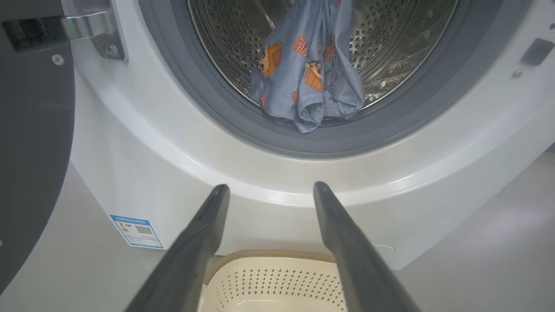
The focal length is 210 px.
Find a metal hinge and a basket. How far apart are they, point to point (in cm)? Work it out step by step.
Metal hinge: pixel (93, 25), depth ≈ 16.1 cm
Basket: pixel (259, 281), depth ≈ 36.7 cm
Gap across the image ≈ 34.7 cm
Depth gap = 36.7 - 16.1 = 20.6 cm
Straight-line distance = sqrt(gap across the image^2 + depth gap^2) = sqrt(34.7^2 + 20.6^2) = 40.4 cm
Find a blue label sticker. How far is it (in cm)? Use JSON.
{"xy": [135, 228], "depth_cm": 35.4}
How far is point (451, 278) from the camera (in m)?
0.45
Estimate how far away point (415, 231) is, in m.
0.35
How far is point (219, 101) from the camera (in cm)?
23.3
